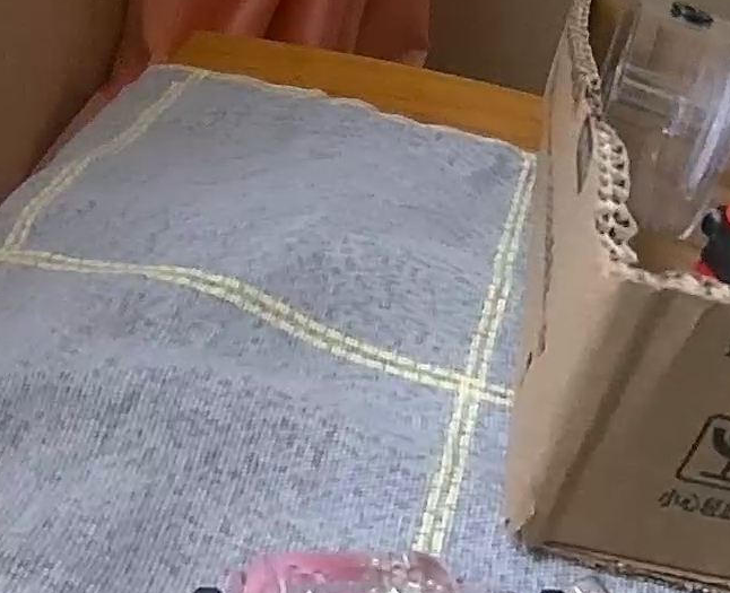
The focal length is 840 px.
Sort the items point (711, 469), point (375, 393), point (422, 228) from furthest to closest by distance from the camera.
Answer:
point (422, 228) > point (375, 393) > point (711, 469)

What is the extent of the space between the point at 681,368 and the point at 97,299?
0.502ft

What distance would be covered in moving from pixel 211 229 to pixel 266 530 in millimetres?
110

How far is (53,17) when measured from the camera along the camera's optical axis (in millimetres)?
581

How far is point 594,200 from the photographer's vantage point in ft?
0.51

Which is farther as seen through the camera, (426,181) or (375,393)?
(426,181)

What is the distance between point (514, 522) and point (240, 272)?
0.358 ft

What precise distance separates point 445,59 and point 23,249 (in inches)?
29.79

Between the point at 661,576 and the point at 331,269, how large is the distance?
0.13 meters

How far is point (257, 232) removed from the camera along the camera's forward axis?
0.847 ft

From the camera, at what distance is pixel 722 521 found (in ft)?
0.54

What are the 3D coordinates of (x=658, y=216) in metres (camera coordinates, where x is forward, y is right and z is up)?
(0.261, 0.094, 0.028)

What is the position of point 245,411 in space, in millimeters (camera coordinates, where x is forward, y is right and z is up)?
(200, -29, -27)

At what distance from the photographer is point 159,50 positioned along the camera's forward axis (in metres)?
0.65

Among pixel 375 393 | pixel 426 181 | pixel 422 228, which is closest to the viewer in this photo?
pixel 375 393

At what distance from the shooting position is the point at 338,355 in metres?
0.22

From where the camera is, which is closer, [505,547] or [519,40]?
[505,547]

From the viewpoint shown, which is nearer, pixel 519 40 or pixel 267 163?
pixel 267 163

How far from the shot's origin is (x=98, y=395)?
7.71 inches

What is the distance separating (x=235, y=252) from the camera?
24.8 centimetres

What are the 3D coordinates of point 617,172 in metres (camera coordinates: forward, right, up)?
(0.162, 0.050, 0.026)

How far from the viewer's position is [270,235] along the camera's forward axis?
0.844ft

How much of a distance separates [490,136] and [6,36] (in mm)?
372
